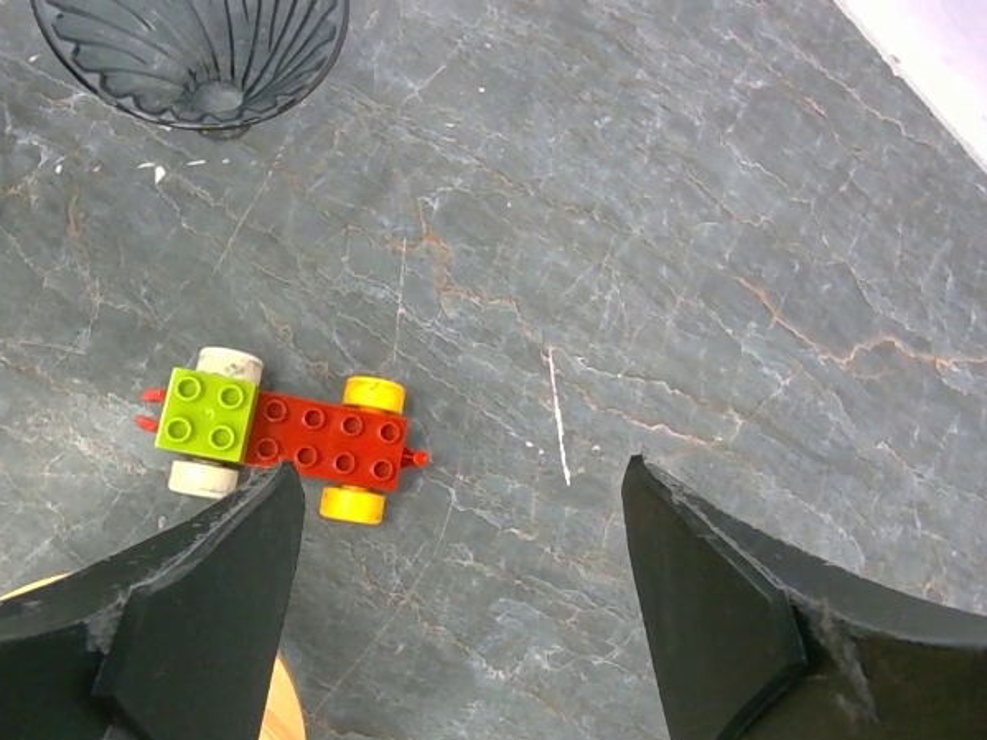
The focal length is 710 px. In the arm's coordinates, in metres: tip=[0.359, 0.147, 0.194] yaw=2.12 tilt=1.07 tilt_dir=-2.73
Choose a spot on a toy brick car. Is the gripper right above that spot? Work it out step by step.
Toy brick car: pixel (233, 424)
Spot straight below the gripper: (376, 496)
Offset right in the image ≈ -0.058 m
Offset up in the image ≈ 0.026 m
Image right, in the arm's axes = (cos(yaw), sin(yaw)) = (cos(2.12), sin(2.12)) = (-0.522, 0.853)
Image up, in the arm's axes = (-sin(yaw), cos(yaw)) = (-0.853, -0.522)
Move = offset right * image right + offset up * image up = -0.058 * (-0.522, 0.853) + 0.026 * (-0.853, -0.522) = (0.008, -0.063) m
New position = tip + move = (0.359, 0.147) + (0.008, -0.063) = (0.367, 0.084) m
Length of the move = sqrt(0.008^2 + (-0.063)^2) = 0.064 m
Lined up (within 0.02 m)? 0.064 >= 0.02, so no
